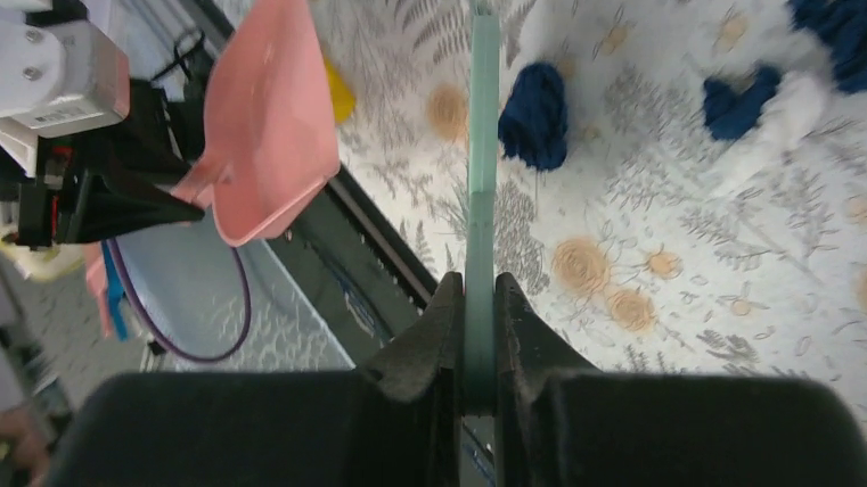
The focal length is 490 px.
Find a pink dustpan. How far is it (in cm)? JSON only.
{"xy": [268, 163], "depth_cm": 33.2}
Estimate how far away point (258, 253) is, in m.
0.559
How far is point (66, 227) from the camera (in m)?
0.288
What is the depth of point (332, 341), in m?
0.509
